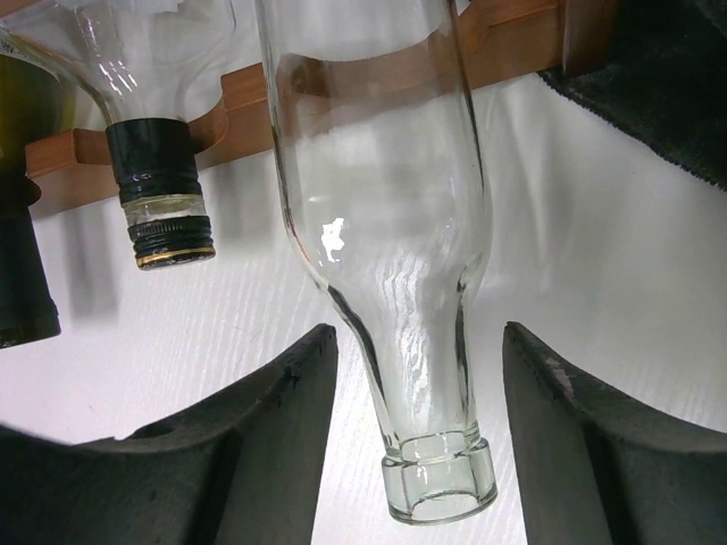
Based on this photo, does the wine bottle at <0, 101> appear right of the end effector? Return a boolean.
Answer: false
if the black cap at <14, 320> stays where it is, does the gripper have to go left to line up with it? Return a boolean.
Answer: true
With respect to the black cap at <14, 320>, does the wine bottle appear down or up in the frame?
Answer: up
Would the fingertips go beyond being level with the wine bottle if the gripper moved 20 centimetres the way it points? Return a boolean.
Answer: true
